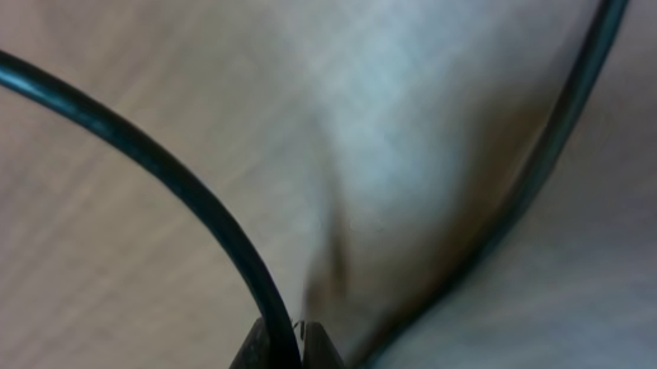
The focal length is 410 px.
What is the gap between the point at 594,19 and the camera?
0.282ft

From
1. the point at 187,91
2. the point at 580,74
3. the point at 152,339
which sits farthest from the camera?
the point at 152,339

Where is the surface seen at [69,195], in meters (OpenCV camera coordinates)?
(-0.089, 0.004, 0.135)

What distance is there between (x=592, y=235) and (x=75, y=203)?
15.0 centimetres

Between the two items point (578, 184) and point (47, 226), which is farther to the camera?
point (47, 226)

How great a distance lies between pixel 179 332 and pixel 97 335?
0.04m

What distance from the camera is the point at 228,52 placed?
4.31 inches

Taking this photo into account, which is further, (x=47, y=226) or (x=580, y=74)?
(x=47, y=226)

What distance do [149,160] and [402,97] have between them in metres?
0.06

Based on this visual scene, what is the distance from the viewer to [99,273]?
13.7 centimetres

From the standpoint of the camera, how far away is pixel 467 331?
10.4cm

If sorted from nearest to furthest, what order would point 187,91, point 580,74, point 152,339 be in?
point 580,74, point 187,91, point 152,339

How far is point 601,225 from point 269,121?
0.264 feet

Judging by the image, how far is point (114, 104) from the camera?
123 mm

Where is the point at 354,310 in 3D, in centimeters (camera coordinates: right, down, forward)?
(0.7, 3.4, 11.2)

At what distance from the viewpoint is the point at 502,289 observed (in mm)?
100

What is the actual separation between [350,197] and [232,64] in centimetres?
4.8

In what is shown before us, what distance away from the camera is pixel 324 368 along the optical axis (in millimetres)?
69

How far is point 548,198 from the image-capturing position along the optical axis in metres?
0.09

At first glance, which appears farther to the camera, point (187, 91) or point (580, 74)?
point (187, 91)

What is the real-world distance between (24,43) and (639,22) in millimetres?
168

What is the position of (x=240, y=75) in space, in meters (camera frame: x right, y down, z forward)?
(-0.024, -0.029, 0.109)

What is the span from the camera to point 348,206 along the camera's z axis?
10.7cm
